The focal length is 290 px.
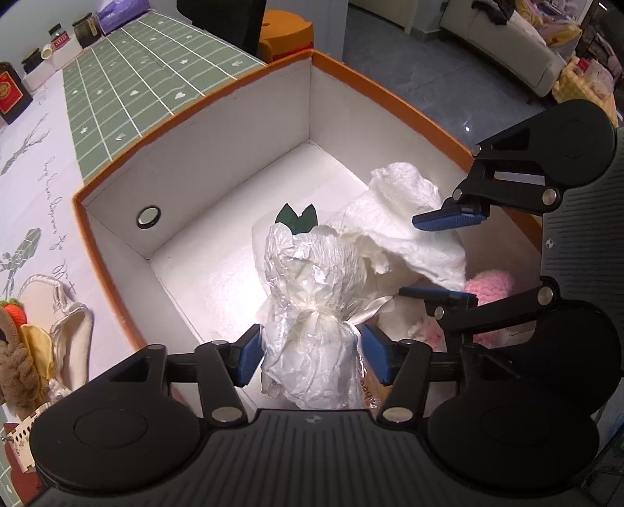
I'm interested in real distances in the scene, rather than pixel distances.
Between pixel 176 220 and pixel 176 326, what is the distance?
9.6 centimetres

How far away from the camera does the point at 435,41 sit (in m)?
1.668

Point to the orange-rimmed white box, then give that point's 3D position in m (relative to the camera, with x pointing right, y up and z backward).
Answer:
(234, 148), at (-0.066, 0.093, -0.224)

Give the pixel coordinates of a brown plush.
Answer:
(15, 371)

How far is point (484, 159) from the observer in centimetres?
12.7

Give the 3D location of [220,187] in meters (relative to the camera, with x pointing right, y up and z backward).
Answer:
(-0.085, 0.066, -0.252)

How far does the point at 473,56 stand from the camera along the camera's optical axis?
164.0 cm

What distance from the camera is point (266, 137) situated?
0.799 feet

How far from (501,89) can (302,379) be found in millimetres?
2335

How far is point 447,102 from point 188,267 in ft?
5.683

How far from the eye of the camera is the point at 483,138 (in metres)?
1.316

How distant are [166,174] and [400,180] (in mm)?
170

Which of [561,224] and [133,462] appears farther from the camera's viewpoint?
[561,224]

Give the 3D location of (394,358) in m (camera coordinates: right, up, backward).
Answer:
(0.031, -0.037, -0.104)

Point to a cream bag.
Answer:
(66, 331)

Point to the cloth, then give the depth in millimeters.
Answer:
(406, 217), 191 millimeters

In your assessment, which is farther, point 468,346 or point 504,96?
point 504,96

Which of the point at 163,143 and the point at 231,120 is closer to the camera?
the point at 163,143

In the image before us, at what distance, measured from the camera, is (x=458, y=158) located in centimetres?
16.8

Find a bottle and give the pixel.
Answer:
[9,94]

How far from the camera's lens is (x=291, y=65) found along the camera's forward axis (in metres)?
0.192

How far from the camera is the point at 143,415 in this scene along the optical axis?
2.05 inches
